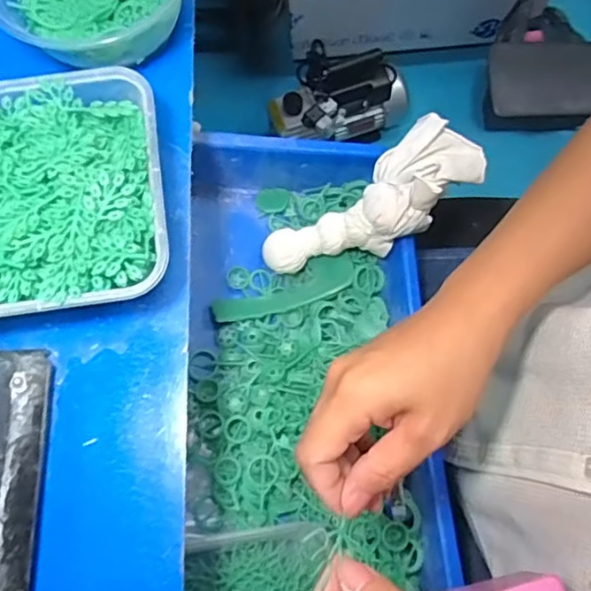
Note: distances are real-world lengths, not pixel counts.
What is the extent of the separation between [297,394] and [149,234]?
200mm

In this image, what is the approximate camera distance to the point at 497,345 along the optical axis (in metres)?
0.298

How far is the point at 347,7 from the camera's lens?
3.531 feet

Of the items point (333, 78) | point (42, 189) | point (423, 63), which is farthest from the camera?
point (423, 63)

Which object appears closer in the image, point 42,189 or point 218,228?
point 42,189

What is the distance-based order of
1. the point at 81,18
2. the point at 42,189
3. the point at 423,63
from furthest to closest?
the point at 423,63 > the point at 81,18 > the point at 42,189

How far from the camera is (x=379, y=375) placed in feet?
0.932

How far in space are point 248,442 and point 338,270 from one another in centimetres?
16.2

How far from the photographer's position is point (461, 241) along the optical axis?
640 millimetres

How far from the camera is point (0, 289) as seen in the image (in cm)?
33.5

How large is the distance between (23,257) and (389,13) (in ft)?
3.223

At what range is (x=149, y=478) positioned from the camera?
348 mm

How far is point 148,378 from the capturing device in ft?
1.192

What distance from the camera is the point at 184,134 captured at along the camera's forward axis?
40.7cm

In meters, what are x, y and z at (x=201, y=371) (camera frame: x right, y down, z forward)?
(-0.076, 0.061, 0.496)

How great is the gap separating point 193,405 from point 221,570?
12.0cm

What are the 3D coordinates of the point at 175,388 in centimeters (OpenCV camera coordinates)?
(-7.1, 5.5, 36.3)

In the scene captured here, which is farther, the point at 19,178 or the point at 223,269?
the point at 223,269

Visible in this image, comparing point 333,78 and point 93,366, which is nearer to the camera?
point 93,366

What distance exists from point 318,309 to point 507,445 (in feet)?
0.663

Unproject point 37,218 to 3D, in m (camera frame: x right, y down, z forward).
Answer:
(-0.142, -0.043, 0.335)

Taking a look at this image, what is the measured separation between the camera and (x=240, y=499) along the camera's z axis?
463 mm

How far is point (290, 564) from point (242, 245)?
260 mm
